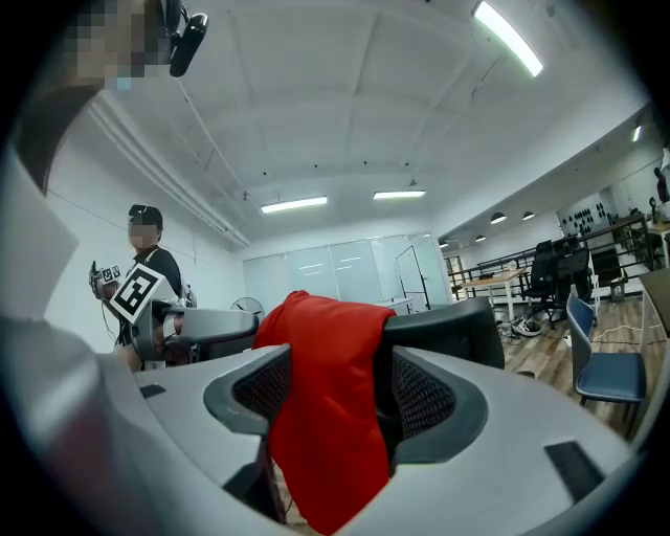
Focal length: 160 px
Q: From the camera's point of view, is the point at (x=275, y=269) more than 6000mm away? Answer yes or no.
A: No
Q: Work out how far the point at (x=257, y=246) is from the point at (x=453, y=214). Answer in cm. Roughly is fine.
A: 528cm
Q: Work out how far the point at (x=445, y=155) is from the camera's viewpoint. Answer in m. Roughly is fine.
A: 2.84m
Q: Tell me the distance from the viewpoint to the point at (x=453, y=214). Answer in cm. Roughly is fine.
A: 357cm
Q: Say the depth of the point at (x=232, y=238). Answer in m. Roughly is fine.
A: 3.11m
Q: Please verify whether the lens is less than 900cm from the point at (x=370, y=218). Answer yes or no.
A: Yes
